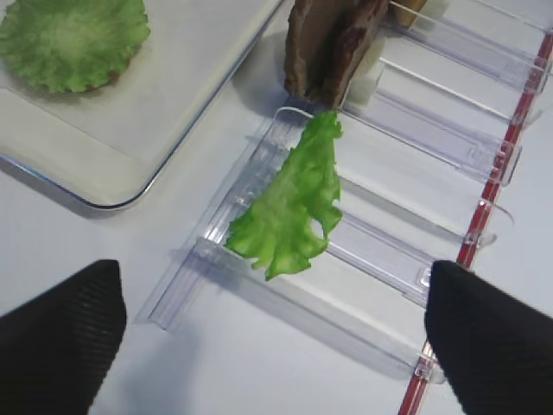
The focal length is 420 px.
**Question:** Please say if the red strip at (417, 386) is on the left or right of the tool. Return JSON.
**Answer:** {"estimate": "right"}

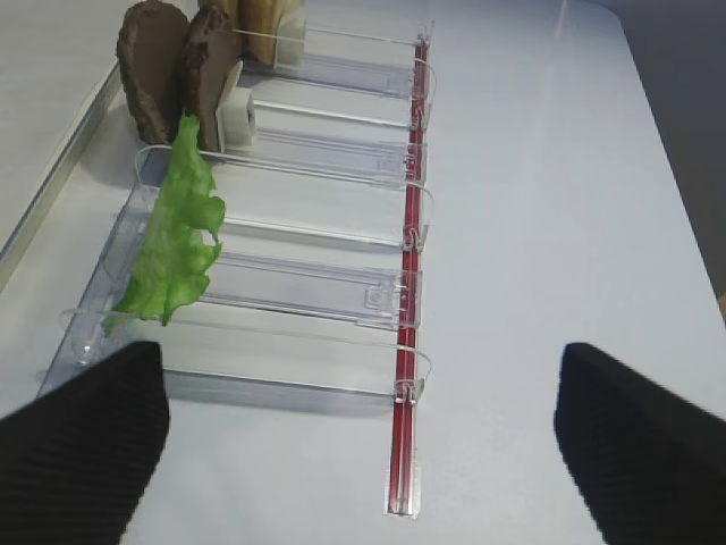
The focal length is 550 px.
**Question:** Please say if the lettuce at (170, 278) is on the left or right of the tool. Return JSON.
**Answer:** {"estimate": "left"}

